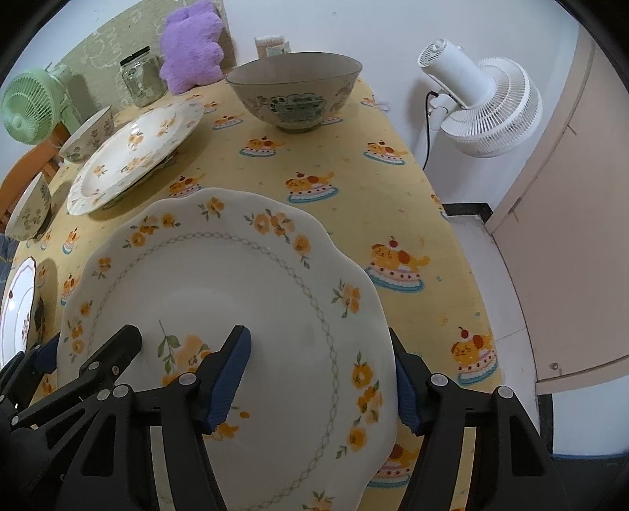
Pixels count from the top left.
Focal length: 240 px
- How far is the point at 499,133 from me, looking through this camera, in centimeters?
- 29.6 cm.
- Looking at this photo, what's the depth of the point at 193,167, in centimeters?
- 20.3 cm.
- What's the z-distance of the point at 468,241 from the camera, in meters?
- 0.979 m.
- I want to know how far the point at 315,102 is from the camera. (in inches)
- 6.4 in.
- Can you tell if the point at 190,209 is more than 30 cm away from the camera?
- No.
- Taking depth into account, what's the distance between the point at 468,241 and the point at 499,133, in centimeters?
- 80.0 cm.
